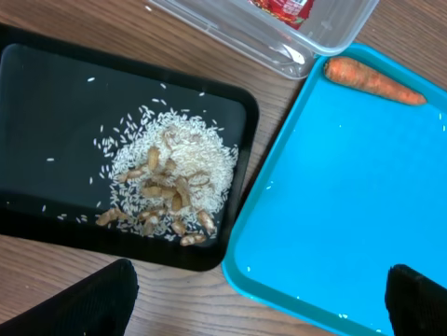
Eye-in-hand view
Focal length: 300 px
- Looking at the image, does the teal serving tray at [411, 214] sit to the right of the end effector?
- yep
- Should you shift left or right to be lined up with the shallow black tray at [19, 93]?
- left
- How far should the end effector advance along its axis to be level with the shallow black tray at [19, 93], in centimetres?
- around 23.0 centimetres
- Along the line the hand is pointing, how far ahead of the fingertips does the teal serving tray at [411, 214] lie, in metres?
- around 0.230 metres
